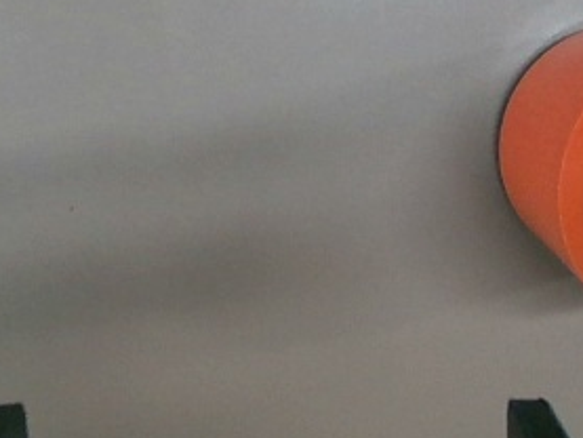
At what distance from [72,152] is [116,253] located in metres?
0.086

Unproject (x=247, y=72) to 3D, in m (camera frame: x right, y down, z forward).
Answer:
(-0.033, -0.111, 0.609)

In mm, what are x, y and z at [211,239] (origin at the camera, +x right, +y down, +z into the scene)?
(-62, 14, 644)

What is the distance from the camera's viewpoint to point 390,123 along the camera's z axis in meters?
0.613

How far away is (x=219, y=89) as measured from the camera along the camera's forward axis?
2.012 feet

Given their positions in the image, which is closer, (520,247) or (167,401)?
(520,247)

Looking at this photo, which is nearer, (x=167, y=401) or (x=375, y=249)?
(x=375, y=249)

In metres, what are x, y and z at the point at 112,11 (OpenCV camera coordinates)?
(-0.134, -0.156, 0.602)

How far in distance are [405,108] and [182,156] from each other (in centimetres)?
17.4

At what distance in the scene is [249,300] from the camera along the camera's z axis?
65.5cm

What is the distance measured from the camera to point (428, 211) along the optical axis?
2.064ft

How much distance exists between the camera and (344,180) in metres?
0.626

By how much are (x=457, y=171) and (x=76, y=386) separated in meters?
0.349

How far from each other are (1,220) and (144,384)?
0.567 ft

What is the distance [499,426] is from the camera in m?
0.672

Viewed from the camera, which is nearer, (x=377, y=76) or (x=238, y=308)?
(x=377, y=76)

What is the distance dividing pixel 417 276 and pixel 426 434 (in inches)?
5.23

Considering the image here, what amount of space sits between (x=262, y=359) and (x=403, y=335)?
0.113m

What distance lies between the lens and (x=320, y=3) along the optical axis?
59.2 centimetres

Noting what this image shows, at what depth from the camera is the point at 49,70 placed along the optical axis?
61.6 centimetres

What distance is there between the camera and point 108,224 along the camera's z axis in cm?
64.5
